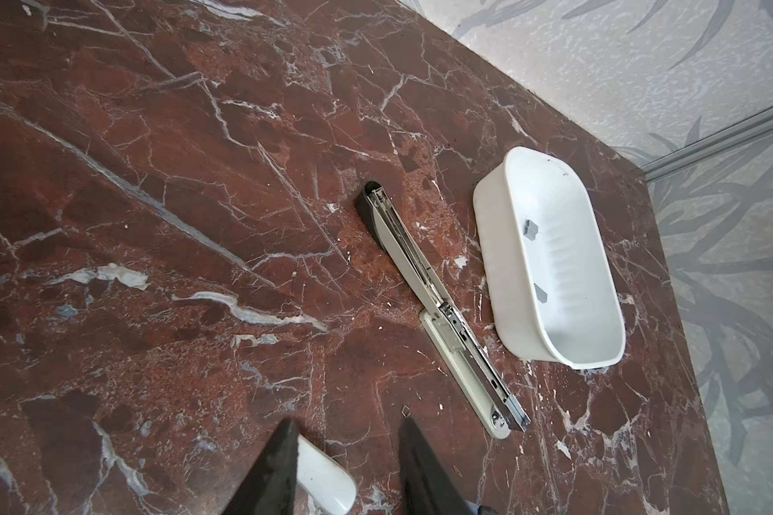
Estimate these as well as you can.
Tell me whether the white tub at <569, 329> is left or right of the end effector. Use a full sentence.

For alignment with the white tub at <569, 329>, the direction of travel is right.

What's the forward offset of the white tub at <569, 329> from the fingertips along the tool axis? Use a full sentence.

Ignoring sideways offset, the white tub at <569, 329> is ahead of the fingertips along the gripper's axis by 10 in.

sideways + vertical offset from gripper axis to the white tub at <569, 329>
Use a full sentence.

To line the gripper up with the white tub at <569, 329> in its own frame, it should move 12 in to the right and 6 in down.

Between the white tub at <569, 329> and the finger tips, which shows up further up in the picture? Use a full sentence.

The white tub at <569, 329> is further up in the picture.

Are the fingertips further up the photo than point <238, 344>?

No.

